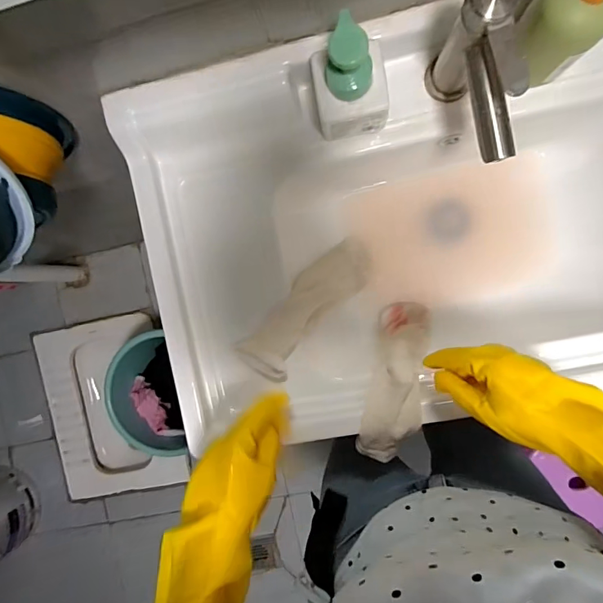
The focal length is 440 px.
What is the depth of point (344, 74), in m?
0.42
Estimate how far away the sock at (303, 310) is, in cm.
59.7
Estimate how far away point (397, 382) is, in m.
0.55
